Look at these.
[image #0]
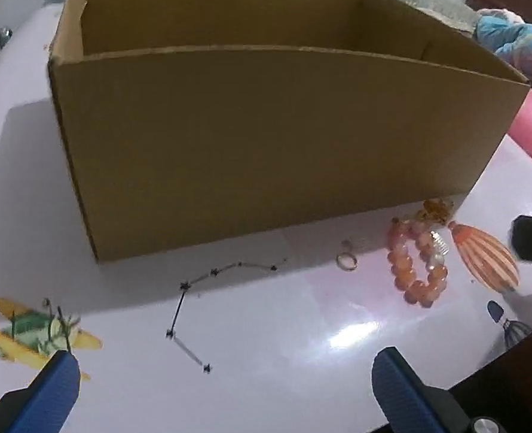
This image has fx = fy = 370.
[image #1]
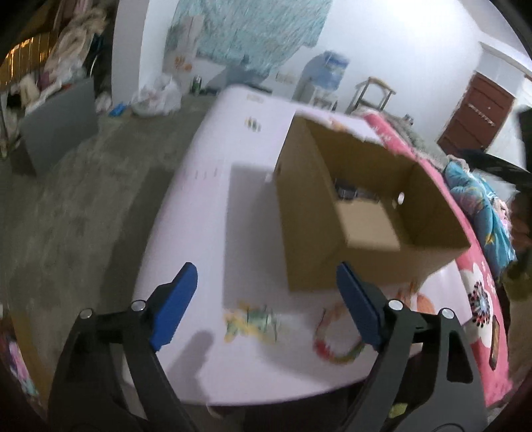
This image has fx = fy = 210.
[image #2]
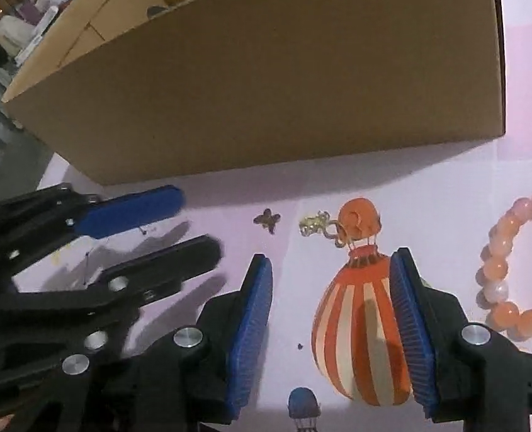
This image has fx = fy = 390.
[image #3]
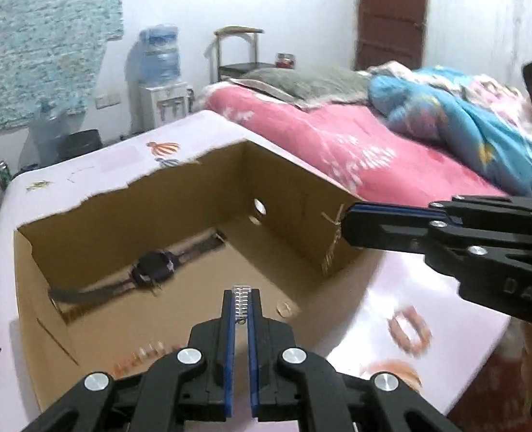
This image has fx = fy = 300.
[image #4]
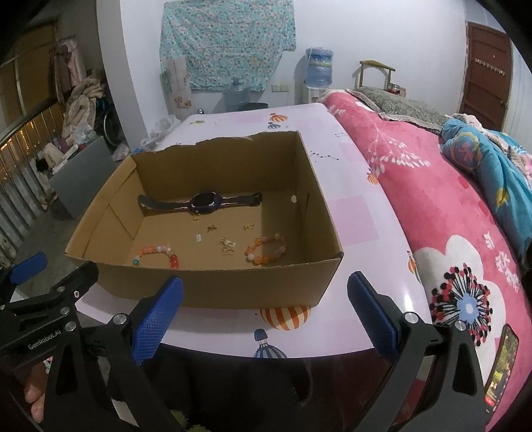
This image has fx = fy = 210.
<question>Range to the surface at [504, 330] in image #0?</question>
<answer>0.194m</answer>
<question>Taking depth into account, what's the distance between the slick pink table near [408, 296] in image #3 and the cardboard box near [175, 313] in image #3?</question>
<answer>0.264m</answer>
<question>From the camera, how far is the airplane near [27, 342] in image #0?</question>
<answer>0.140m</answer>
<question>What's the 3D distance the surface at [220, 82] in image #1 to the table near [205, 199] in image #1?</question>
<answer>1.893m</answer>
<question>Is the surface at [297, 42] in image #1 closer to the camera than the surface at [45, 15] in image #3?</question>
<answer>nope</answer>
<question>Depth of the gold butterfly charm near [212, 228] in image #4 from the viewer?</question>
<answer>0.312m</answer>
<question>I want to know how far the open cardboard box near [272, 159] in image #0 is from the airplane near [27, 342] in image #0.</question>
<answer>0.146m</answer>
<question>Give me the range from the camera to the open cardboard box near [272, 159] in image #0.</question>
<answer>0.171m</answer>
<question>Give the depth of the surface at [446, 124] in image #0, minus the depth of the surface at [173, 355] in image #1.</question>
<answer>0.061m</answer>
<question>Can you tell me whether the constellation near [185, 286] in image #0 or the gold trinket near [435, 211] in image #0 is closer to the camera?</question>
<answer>the constellation</answer>
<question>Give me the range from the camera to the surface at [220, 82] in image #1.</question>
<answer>1.655m</answer>
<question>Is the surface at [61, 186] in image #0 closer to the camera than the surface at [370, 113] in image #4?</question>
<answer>yep</answer>
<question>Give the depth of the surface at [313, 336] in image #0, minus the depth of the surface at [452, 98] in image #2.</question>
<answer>0.033m</answer>
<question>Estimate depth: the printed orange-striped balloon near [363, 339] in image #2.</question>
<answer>0.151m</answer>
